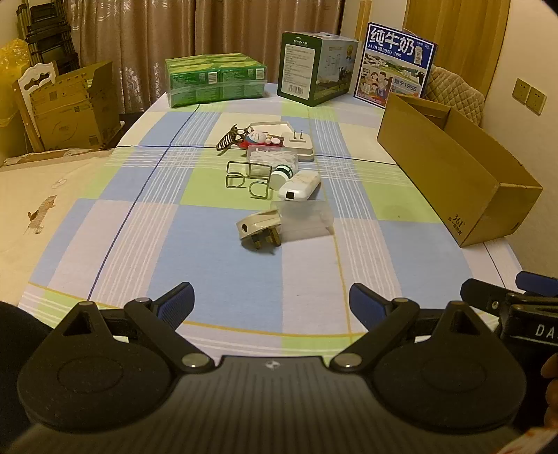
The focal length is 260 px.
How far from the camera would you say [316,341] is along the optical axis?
239mm

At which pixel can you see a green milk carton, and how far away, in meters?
(315,68), 0.595 meters

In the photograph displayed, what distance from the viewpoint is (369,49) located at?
658 mm

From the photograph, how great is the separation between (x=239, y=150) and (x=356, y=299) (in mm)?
413

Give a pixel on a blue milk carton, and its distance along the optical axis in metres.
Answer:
[396,64], 0.636 metres

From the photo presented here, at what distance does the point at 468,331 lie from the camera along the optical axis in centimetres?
6.4

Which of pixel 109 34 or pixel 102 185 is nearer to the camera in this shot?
pixel 102 185

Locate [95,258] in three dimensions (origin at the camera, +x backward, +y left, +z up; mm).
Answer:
(-276, 228, -47)

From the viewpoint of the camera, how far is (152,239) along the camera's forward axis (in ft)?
1.020

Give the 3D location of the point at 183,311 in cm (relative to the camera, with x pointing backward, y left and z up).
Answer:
(-11.7, 4.3, -4.3)

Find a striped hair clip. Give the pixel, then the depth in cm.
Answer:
[228, 138], 48.8 cm

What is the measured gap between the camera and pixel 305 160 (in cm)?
47.0

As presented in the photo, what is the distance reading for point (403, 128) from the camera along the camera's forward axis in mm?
460

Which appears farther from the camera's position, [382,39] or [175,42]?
[175,42]

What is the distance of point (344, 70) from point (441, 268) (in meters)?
0.686

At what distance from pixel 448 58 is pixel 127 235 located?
112.7 centimetres

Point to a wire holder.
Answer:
(246, 174)

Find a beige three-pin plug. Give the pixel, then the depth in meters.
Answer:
[256,228], 0.287 meters

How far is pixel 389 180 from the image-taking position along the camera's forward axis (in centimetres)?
46.0

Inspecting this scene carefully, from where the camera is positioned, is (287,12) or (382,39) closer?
(382,39)

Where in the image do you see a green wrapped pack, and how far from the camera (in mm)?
(216, 78), 595 mm

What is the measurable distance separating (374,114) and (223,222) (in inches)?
24.17

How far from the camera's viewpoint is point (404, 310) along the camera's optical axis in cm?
8.3
